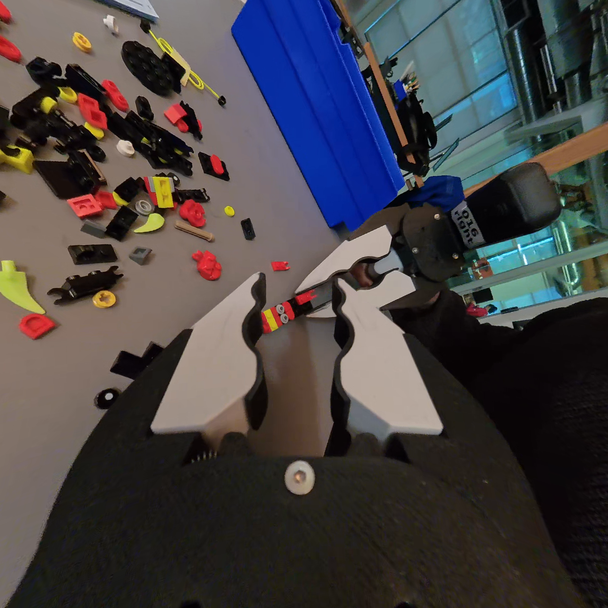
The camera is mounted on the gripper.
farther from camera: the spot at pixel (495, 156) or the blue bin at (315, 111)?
The spot at pixel (495, 156)
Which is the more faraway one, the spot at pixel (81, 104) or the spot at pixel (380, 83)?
The spot at pixel (380, 83)
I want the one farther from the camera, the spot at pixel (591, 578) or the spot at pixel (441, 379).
The spot at pixel (591, 578)
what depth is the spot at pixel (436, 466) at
2.2 inches
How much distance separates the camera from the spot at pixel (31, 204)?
4.2 inches
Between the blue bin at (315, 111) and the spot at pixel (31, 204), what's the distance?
12.2 inches
